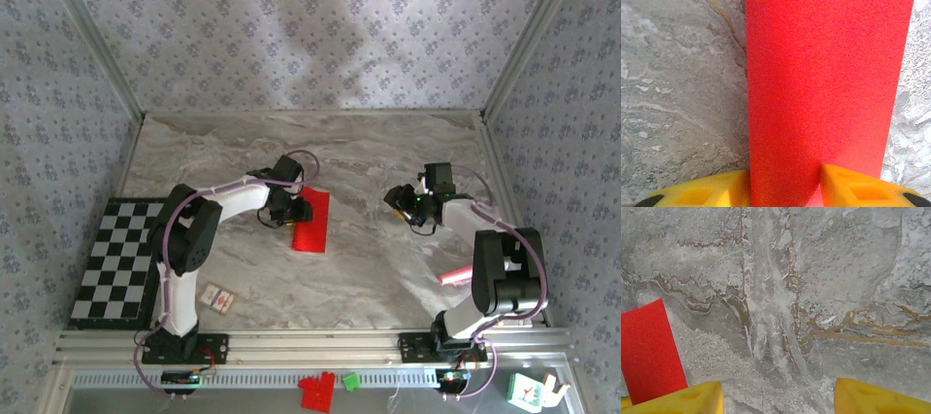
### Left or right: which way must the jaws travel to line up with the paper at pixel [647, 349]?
left

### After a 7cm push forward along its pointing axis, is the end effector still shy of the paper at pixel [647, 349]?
yes

